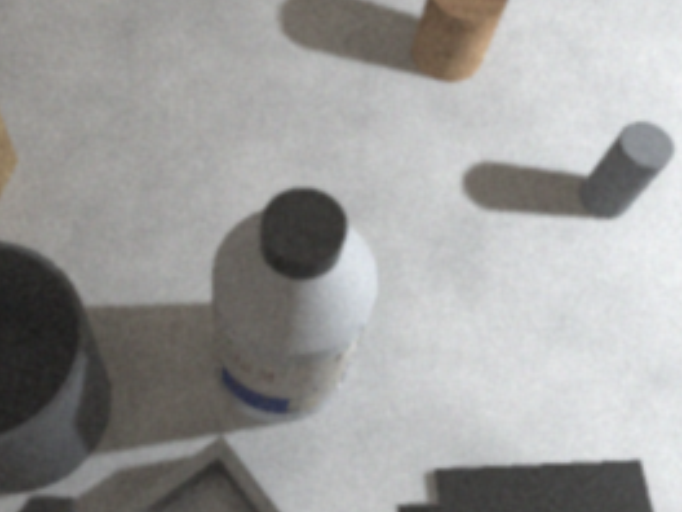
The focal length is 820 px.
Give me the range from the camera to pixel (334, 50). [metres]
0.493 metres.
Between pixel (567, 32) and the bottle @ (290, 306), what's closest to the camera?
The bottle @ (290, 306).
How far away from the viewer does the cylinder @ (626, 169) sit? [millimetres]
424 millimetres.
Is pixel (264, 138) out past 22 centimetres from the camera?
Yep.
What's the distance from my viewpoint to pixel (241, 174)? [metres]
0.445 metres.
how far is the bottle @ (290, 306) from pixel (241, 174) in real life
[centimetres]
16.6 centimetres.
